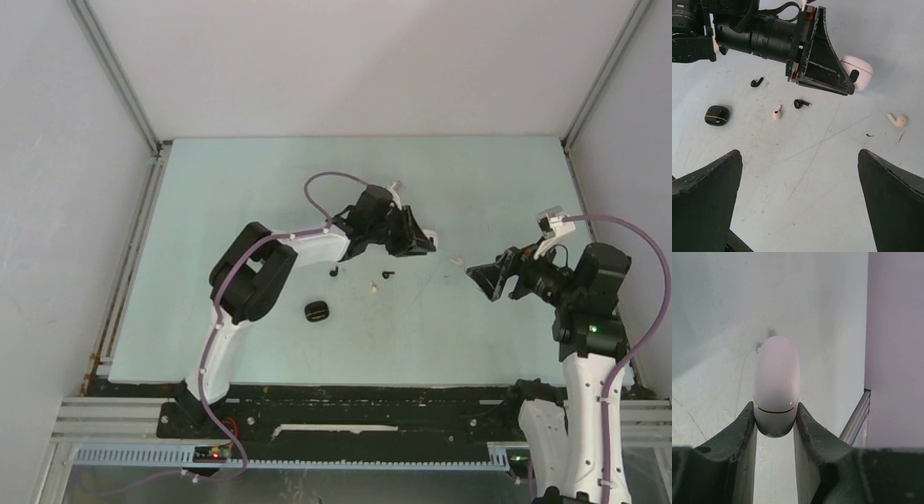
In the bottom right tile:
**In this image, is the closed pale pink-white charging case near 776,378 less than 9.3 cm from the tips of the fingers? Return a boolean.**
true

